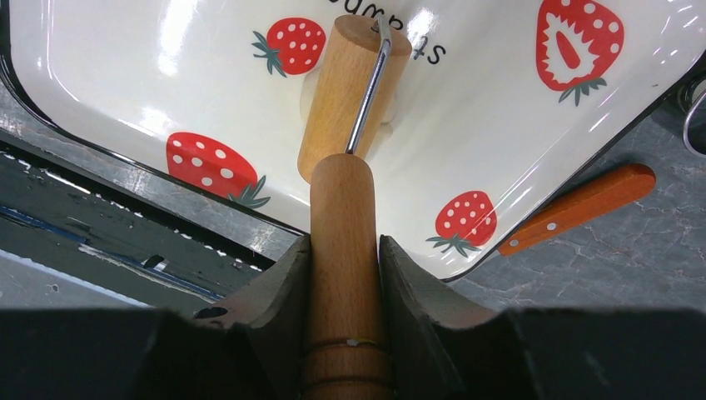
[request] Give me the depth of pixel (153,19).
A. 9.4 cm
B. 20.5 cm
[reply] B.
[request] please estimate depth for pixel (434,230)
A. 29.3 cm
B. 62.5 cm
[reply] A.
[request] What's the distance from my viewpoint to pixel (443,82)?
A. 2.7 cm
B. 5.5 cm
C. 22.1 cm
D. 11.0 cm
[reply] C.
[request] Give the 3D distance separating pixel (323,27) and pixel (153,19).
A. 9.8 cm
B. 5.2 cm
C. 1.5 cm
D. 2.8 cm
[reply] A.
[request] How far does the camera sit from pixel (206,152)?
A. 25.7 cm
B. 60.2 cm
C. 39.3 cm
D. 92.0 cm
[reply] A.
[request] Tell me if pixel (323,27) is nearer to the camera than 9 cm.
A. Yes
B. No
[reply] B.
